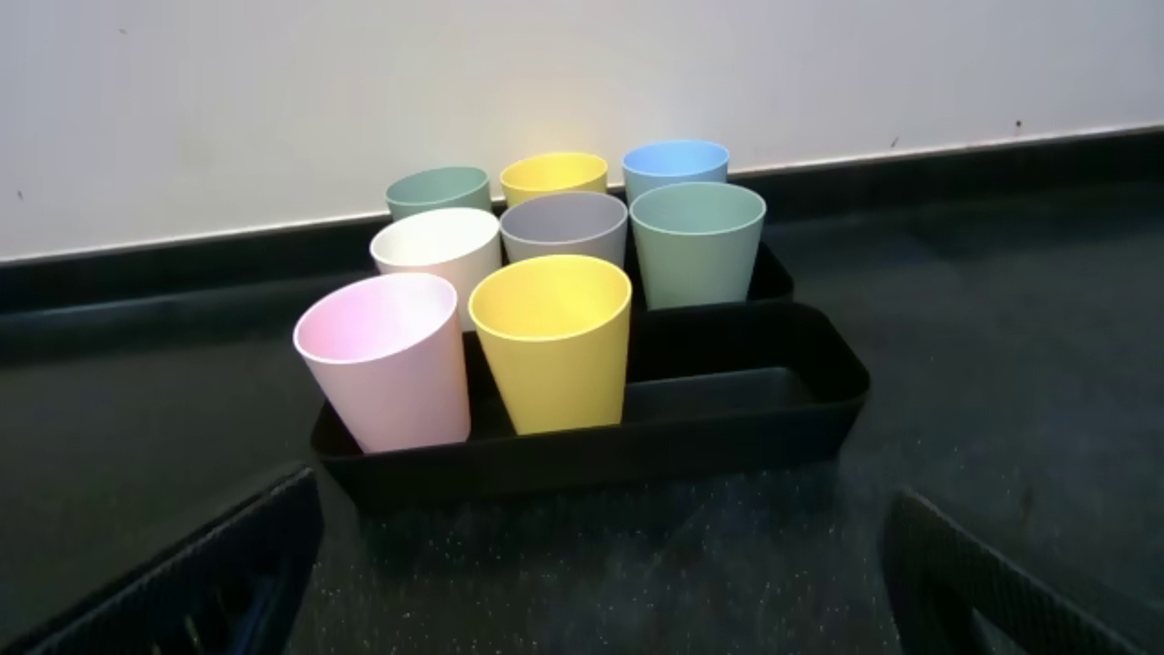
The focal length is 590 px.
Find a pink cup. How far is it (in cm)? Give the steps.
Location: (377, 333)
Edges: (370, 278), (391, 450)
Apparent span = sqrt((391 - 370)**2 + (450 - 278)**2) = 173 px
Physical span ~ 8.5 cm
Depth = focal length * physical span / apparent span = 590 * 8.5 / 173 = 29.0 cm
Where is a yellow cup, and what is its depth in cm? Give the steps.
Location: (551, 302)
Edges: (545, 258), (565, 428)
Apparent span = sqrt((565 - 545)**2 + (428 - 258)**2) = 171 px
Physical span ~ 8.4 cm
Depth = focal length * physical span / apparent span = 590 * 8.4 / 171 = 29.0 cm
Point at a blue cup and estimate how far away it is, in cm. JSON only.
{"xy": [693, 157], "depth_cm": 41.3}
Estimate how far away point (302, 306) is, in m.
0.471
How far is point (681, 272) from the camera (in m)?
0.332
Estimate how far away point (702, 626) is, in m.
0.226
